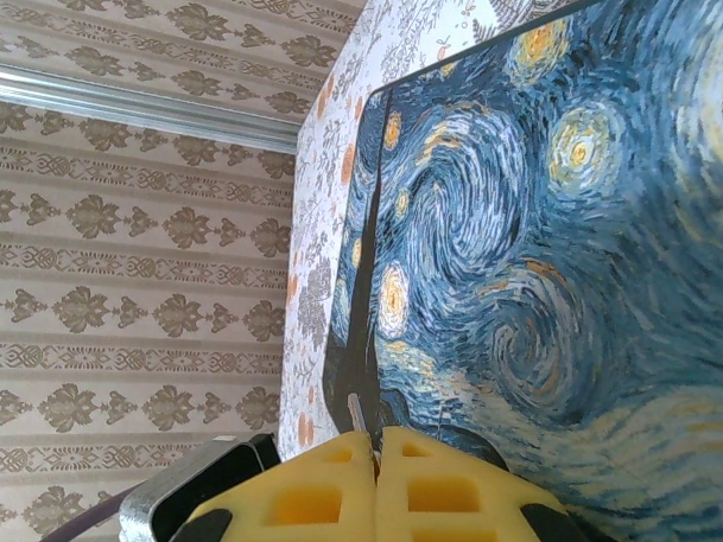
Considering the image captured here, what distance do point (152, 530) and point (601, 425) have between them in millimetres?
138

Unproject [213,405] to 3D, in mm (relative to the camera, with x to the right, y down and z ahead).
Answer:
(-234, 212, 730)

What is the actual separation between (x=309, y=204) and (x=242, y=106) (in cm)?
25.9

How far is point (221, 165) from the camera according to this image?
0.786 metres

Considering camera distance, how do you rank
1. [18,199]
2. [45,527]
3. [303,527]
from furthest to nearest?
1. [18,199]
2. [45,527]
3. [303,527]

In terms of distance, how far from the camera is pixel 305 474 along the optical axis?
73 mm

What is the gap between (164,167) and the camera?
75.5cm

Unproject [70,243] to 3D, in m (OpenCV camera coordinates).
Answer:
(-0.437, -0.041, 0.697)

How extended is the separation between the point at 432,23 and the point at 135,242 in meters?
0.593

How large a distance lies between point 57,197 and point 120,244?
11.2cm

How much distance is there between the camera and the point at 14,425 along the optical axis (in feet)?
2.110

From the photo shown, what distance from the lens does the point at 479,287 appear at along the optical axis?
9.7 centimetres

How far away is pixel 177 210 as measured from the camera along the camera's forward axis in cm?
75.4

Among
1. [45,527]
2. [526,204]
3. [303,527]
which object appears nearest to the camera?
[303,527]

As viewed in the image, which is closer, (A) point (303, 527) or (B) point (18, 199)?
(A) point (303, 527)

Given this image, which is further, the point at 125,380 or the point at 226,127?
the point at 226,127

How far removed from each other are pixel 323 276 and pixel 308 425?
0.548 feet

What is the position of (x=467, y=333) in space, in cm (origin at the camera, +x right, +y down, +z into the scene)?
(2.3, 1.4, 10.0)

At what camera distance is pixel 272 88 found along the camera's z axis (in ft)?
2.294

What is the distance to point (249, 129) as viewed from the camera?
78.6 cm

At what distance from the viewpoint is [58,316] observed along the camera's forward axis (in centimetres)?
67.9

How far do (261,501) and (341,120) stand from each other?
481mm

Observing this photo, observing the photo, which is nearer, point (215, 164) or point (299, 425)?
point (299, 425)
